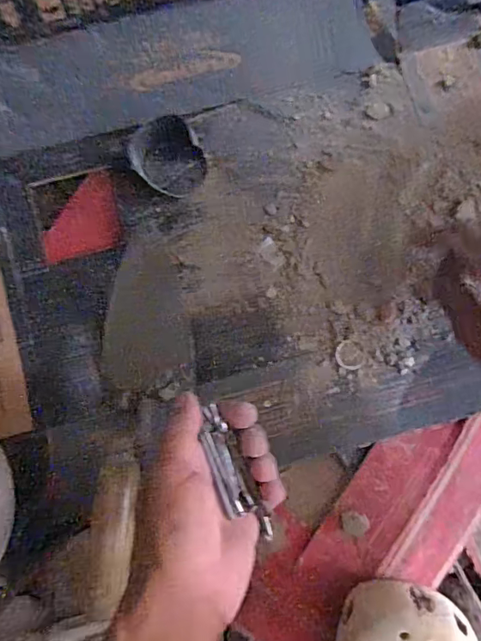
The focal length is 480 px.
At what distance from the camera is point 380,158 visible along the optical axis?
0.450 meters

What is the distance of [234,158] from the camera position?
454mm

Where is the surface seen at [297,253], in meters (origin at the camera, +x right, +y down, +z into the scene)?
(0.050, -0.058, 0.422)

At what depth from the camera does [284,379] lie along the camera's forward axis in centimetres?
41.0

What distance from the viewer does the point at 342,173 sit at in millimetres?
445

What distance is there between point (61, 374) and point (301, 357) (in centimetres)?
21.6

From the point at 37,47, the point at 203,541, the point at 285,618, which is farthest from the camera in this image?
the point at 37,47

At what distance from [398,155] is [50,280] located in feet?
1.132

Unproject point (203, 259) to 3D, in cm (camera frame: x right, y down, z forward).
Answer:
(-3.4, -5.5, 43.5)

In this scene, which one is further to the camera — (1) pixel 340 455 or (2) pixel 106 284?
(2) pixel 106 284

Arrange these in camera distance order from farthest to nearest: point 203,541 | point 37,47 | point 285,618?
point 37,47
point 285,618
point 203,541

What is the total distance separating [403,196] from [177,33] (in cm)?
25.2

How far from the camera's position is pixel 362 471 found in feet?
1.301

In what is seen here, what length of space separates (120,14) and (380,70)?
0.803 feet

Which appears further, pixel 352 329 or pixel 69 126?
pixel 69 126

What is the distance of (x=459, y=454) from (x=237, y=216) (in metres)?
0.277

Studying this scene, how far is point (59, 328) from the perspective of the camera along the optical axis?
0.445 meters

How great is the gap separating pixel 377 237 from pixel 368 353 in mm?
104

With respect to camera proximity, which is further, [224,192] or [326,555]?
[224,192]

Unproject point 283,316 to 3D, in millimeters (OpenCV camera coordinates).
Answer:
(36, -3, 415)

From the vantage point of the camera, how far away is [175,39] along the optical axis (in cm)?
43.8

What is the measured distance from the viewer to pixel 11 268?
17.77 inches

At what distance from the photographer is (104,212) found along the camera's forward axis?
0.456 metres
